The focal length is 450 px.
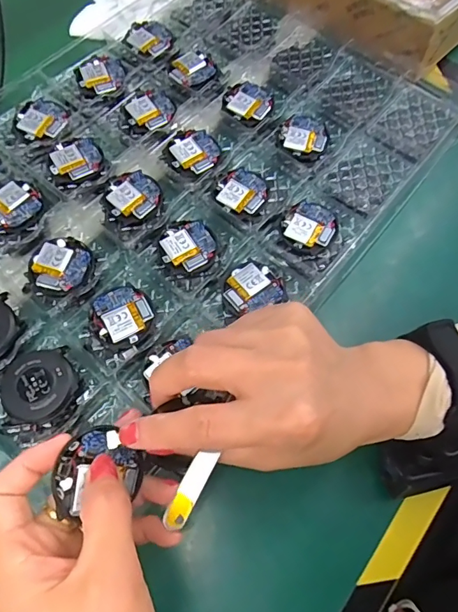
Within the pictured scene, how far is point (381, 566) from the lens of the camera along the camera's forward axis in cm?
26.5

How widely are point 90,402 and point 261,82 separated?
30.5 centimetres

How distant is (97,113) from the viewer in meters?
0.375

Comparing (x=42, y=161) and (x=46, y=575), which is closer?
(x=46, y=575)

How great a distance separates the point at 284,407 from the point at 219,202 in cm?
19.7

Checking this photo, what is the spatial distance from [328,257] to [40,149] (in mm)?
242

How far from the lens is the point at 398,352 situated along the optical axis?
9.76 inches

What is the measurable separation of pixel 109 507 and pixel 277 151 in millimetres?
287

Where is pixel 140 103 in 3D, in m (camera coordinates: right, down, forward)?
(-0.072, -0.166, 0.369)

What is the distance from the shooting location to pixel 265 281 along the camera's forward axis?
30.7cm

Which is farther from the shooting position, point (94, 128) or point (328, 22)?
point (328, 22)

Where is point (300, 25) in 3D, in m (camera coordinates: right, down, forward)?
(0.067, -0.262, 0.420)

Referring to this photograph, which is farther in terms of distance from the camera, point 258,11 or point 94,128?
point 258,11

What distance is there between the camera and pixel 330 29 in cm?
42.8

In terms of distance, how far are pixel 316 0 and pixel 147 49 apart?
0.544 feet

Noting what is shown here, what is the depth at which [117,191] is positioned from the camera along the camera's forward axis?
0.336m

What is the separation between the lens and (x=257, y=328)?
0.688ft

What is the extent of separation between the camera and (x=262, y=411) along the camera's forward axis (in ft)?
0.613

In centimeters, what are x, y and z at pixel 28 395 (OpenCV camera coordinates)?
(-12.0, 5.3, 26.9)

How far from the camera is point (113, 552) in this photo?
17.5cm

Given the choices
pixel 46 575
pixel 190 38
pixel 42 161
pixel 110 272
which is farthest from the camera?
pixel 190 38

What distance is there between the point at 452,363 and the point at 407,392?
3.3 centimetres

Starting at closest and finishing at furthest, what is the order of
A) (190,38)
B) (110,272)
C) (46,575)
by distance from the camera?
(46,575) → (110,272) → (190,38)
